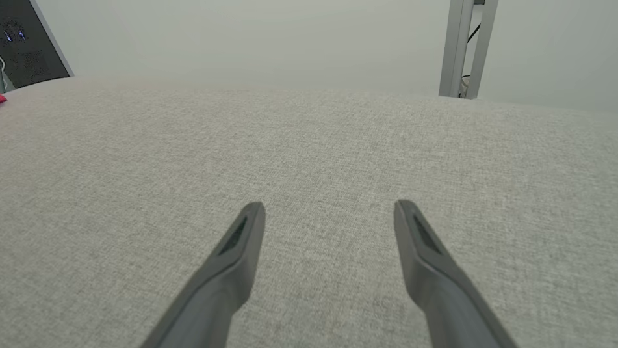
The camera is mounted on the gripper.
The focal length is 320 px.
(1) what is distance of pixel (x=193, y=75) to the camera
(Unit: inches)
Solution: Looks like 29.6 in.
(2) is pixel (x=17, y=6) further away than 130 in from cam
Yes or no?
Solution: No
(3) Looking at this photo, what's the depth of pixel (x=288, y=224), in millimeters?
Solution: Pixel (x=288, y=224) sits about 158 mm away.
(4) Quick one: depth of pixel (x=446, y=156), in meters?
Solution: That's 0.194 m.
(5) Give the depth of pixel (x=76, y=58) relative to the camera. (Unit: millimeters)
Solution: 880 mm from the camera.
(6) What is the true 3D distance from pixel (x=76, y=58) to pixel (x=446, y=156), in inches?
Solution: That's roughly 40.4 in.
